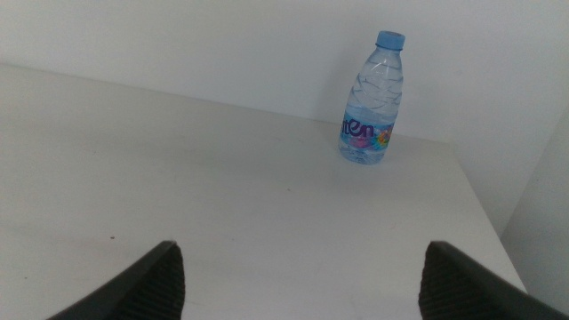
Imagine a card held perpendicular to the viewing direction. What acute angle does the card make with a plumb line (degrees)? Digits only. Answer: 29
